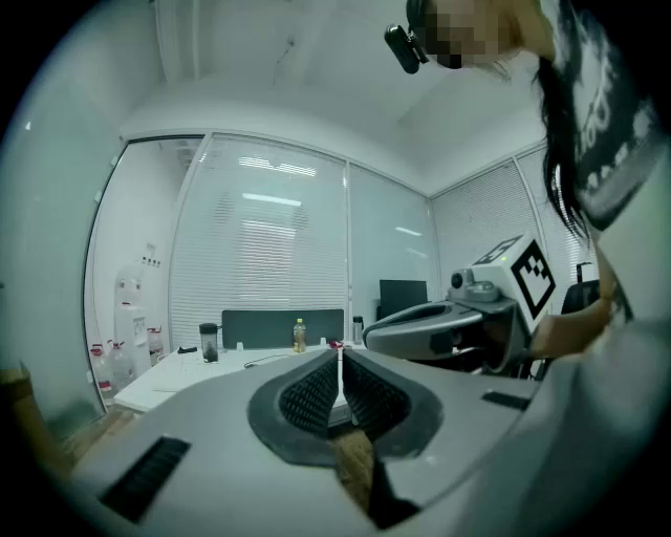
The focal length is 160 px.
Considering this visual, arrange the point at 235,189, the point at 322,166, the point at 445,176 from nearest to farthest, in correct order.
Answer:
the point at 235,189 → the point at 322,166 → the point at 445,176

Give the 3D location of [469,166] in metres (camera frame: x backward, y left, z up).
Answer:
(-1.320, -1.545, 1.208)

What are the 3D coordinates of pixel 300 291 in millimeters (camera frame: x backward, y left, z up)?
(-1079, 252, -150)

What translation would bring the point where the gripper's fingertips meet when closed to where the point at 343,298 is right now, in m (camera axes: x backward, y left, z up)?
(-1.096, -0.044, -0.170)

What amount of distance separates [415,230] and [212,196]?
6.360 ft

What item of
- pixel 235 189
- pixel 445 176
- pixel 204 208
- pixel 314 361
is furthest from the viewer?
pixel 445 176

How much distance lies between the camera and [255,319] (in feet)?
2.919

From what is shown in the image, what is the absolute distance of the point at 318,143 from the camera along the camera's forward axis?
1291 millimetres

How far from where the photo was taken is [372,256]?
1360mm

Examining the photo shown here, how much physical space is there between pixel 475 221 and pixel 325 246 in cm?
165.1

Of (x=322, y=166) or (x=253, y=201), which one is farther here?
(x=322, y=166)

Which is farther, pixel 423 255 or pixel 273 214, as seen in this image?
pixel 423 255

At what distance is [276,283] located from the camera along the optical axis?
39.99 inches

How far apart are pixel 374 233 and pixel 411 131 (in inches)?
90.37

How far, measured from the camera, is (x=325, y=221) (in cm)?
122.4

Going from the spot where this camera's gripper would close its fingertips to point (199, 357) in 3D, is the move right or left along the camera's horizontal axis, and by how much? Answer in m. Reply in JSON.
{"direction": "left", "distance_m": 0.749}

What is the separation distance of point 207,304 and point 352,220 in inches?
49.18

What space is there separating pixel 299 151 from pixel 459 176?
5.997ft

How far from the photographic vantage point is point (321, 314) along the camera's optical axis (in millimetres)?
1070

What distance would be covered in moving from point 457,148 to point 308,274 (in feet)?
7.715

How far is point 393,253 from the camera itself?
4.839ft

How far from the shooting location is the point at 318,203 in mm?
1216

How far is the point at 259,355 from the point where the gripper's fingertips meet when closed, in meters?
0.943

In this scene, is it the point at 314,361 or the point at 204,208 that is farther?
the point at 204,208

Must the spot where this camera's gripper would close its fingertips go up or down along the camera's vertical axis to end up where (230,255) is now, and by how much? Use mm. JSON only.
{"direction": "up", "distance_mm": 146}

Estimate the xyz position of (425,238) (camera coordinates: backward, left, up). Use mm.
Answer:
(-1722, -1055, 370)

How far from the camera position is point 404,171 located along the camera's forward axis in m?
1.754
